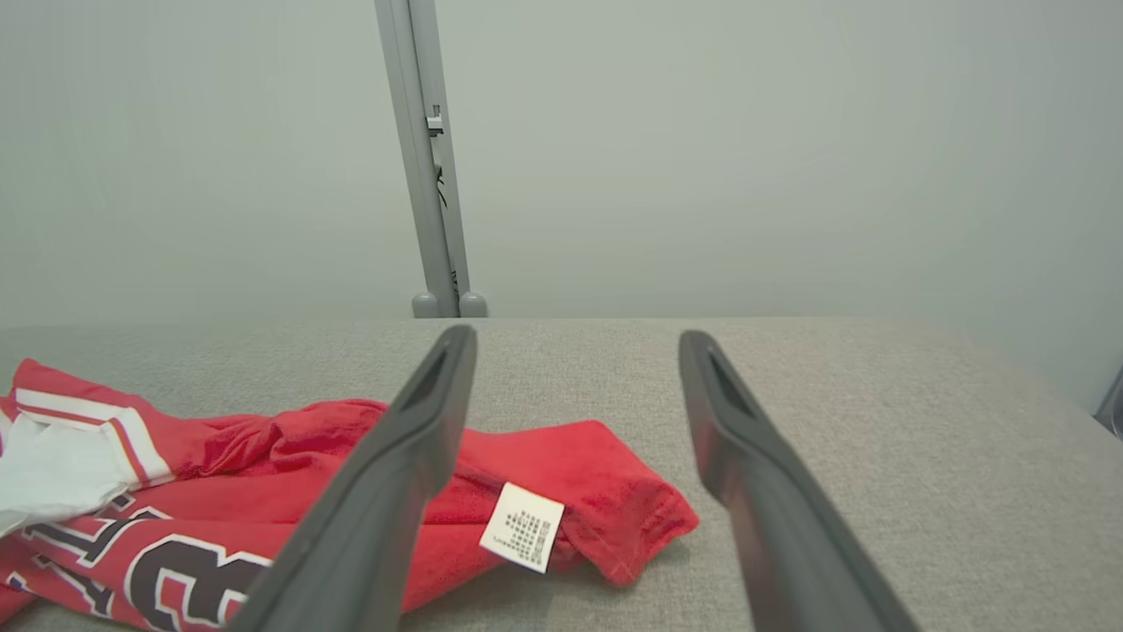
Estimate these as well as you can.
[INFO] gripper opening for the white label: 1 inch
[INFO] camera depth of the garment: 7 inches
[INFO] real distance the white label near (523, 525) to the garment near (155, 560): 5 inches
